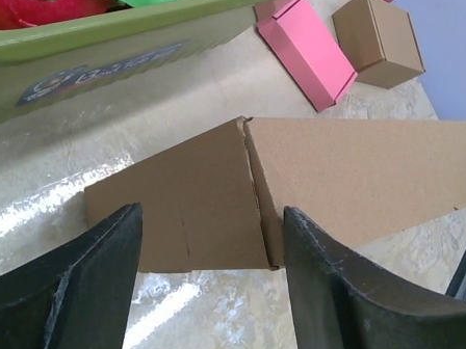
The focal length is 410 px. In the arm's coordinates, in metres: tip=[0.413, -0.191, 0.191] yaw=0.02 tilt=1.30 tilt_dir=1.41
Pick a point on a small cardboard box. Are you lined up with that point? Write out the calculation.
Small cardboard box: pixel (296, 34)
Going straight down, the gripper lands at: (74, 263)
Error right in the image ~ 0.205 m
Error up in the image ~ 0.273 m
Image right, in the arm's axes = (cos(yaw), sin(yaw)) = (cos(0.02), sin(0.02)) = (1.000, 0.020)
Image up, in the arm's axes = (-sin(yaw), cos(yaw)) = (-0.020, 1.000)
Move = error right * image right + error up * image up = 0.205 * (1.000, 0.020) + 0.273 * (-0.020, 1.000) = (0.200, 0.277) m
New position = tip + move = (0.413, -0.191) + (0.200, 0.277) = (0.613, 0.086) m
Distance to move = sqrt(0.200**2 + 0.277**2) = 0.342 m
Lined up (within 0.02 m)? 0.342 >= 0.02, so no
